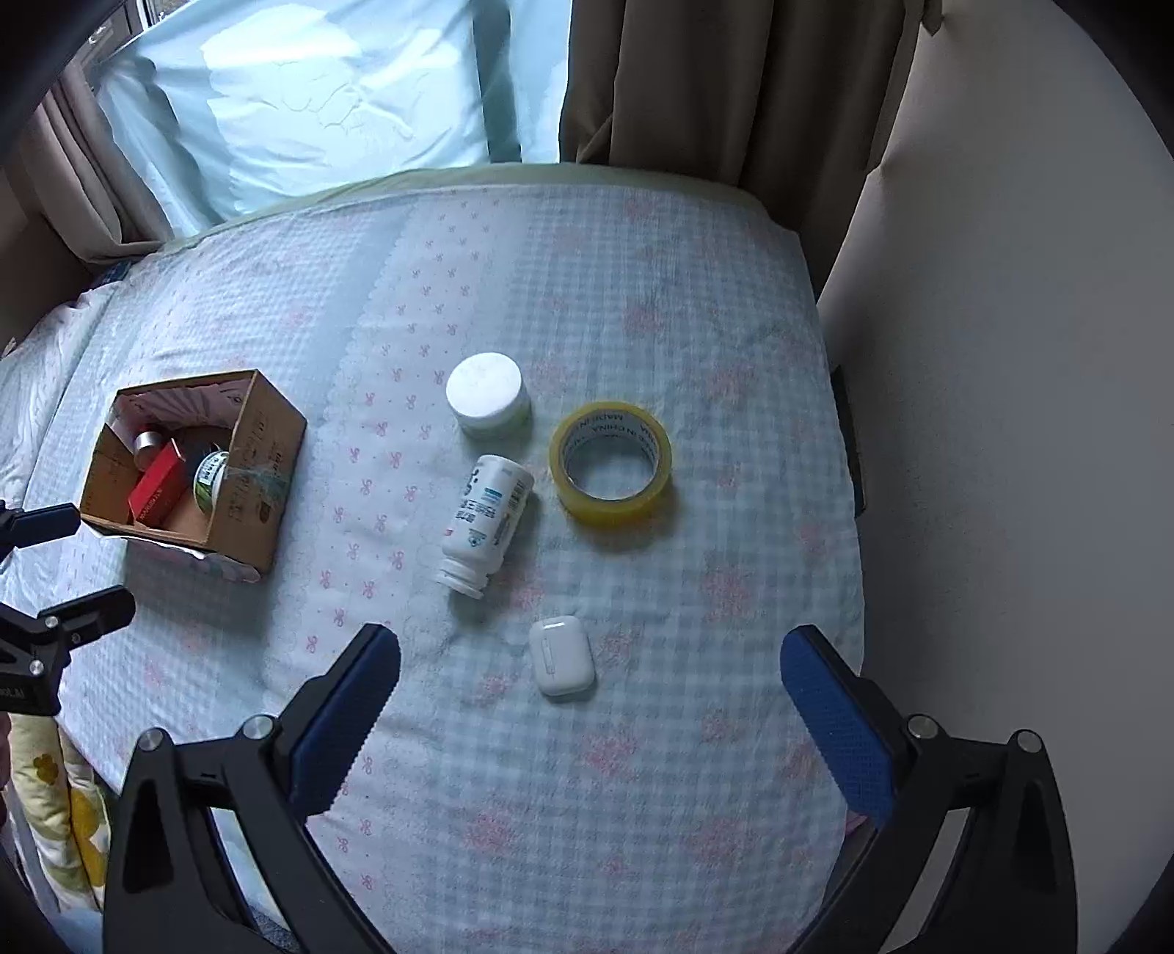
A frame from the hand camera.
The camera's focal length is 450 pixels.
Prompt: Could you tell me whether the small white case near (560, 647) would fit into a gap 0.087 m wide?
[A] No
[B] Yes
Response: B

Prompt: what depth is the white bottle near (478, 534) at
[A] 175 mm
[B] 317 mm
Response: B

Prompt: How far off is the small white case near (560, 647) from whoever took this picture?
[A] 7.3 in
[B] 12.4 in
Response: B

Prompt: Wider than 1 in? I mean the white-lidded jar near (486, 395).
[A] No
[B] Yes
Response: B

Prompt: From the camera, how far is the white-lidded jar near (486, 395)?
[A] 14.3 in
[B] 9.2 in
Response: A

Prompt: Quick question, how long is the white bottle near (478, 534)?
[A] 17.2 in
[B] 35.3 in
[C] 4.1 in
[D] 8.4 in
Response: C

